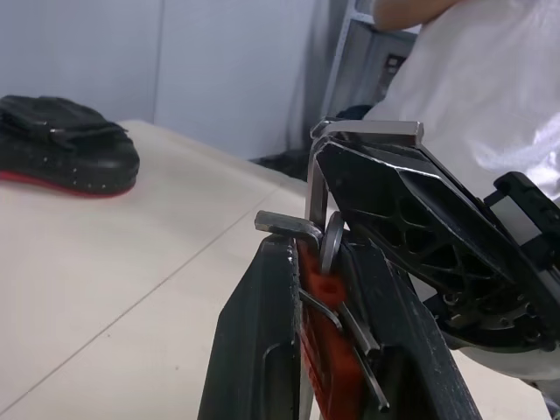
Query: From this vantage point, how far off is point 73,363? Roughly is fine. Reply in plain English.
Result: Point 73,363 sits 24 centimeters from the camera.
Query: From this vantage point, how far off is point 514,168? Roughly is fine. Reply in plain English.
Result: Point 514,168 sits 51 centimeters from the camera.
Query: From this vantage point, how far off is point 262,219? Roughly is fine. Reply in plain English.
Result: Point 262,219 sits 9 centimeters from the camera.
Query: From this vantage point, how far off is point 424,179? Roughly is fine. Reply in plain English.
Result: Point 424,179 sits 8 centimeters from the camera.
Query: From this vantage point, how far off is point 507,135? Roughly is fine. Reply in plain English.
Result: Point 507,135 sits 51 centimeters from the camera.
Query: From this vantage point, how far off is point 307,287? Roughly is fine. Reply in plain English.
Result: Point 307,287 sits 8 centimeters from the camera.
